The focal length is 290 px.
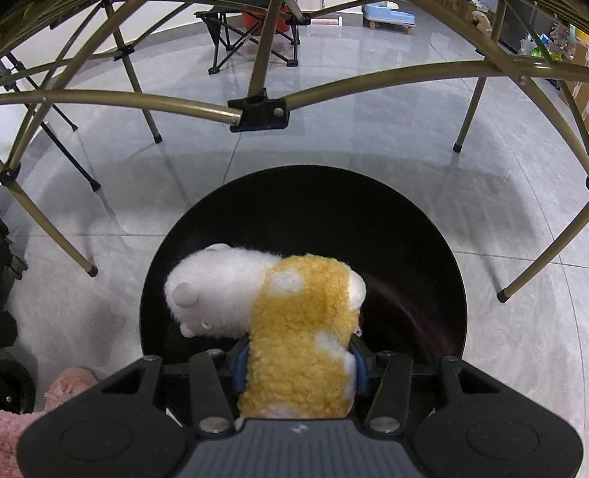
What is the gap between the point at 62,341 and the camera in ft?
1.391

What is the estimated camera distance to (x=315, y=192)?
25.1cm

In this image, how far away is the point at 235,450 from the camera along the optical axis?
0.144 ft

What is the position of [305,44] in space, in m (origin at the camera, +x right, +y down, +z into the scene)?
(0.042, -0.937, 1.151)

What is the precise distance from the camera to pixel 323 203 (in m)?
0.257

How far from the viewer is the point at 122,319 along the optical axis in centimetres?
45.1

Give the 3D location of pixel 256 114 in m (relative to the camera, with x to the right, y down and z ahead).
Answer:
(-0.031, -0.101, 0.217)

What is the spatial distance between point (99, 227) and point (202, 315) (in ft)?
2.015

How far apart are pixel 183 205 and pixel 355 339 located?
1.811 ft

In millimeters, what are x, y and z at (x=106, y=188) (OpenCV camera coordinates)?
(-506, -152, 656)

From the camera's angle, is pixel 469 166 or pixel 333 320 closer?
pixel 333 320

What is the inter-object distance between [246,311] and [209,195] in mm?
116

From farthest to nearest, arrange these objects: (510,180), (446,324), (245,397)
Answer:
(510,180)
(446,324)
(245,397)

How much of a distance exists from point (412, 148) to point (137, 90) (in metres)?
0.713

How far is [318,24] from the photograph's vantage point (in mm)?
1379

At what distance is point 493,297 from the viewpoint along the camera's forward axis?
17.27 inches

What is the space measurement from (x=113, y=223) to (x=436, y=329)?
0.668m

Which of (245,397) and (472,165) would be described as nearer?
(245,397)

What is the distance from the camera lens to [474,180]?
60.7 centimetres

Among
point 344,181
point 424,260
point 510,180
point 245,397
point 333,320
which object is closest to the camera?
point 245,397

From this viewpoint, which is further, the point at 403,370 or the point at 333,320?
the point at 333,320

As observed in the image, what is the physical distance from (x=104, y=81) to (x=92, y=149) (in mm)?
873

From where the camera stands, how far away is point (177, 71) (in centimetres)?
106.7
